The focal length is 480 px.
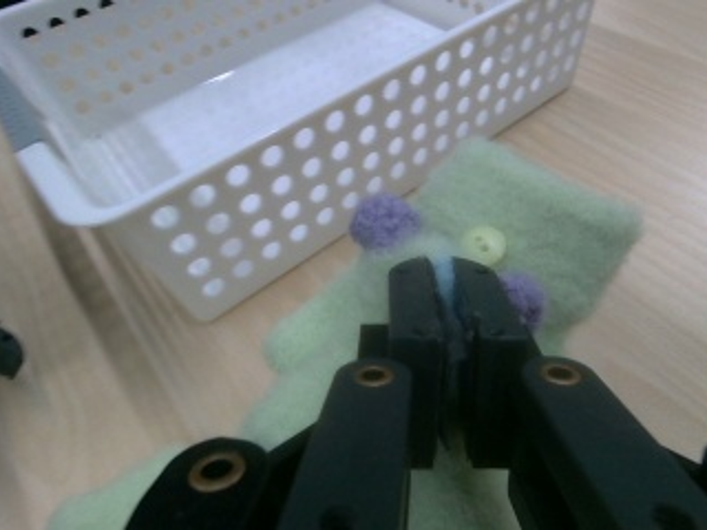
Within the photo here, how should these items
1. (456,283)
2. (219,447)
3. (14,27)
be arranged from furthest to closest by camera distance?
(14,27), (456,283), (219,447)

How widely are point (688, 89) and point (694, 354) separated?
0.615 feet

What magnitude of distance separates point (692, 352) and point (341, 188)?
164mm

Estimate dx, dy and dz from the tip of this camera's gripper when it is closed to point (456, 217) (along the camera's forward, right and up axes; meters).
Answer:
(0.005, 0.007, 0.018)

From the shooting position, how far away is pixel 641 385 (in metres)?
0.18

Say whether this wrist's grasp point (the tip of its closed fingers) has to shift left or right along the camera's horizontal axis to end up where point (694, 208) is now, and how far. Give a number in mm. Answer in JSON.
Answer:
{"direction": "right", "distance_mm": 152}

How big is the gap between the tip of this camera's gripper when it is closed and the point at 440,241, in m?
0.01

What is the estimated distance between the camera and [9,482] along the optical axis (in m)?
0.20

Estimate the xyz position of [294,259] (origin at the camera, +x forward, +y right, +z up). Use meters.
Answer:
(0.235, -0.028, 0.003)

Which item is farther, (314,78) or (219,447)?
(314,78)

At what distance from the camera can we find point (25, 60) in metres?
0.29

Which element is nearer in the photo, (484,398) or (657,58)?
(484,398)

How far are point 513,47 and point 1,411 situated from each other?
291mm

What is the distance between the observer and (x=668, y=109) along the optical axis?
271 mm

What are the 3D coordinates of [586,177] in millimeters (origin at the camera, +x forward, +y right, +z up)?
(248, 125, 47)

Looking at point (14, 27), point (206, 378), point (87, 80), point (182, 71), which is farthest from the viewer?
point (182, 71)

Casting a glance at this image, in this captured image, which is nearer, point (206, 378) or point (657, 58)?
point (206, 378)

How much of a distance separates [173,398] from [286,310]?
60 mm

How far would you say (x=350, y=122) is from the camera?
0.655 ft

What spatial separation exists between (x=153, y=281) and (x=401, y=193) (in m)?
0.13

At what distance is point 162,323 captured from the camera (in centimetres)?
23.5

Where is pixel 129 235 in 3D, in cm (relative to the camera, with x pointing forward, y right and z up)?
(17.0, -7.6, 1.0)

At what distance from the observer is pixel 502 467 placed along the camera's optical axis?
2.93 inches

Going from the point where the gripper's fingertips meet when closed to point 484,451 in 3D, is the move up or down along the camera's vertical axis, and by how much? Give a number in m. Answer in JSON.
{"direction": "down", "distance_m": 0.023}

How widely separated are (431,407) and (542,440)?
20 mm

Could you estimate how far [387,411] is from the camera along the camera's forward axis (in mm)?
62

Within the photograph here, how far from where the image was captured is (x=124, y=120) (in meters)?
0.34
